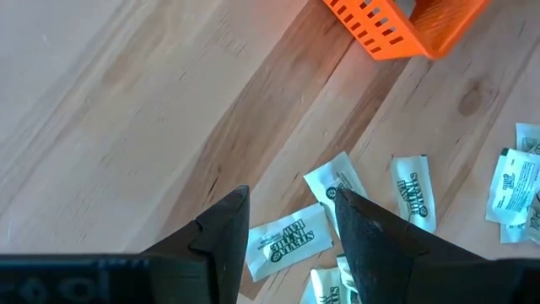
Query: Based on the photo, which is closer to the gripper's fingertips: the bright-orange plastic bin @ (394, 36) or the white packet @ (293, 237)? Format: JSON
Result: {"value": "white packet"}
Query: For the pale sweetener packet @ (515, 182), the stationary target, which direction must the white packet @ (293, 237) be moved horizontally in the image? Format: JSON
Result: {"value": "right"}
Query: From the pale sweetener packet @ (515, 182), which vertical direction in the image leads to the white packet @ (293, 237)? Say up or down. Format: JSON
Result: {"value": "down"}
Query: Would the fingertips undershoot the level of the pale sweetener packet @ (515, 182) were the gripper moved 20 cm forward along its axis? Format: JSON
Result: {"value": false}
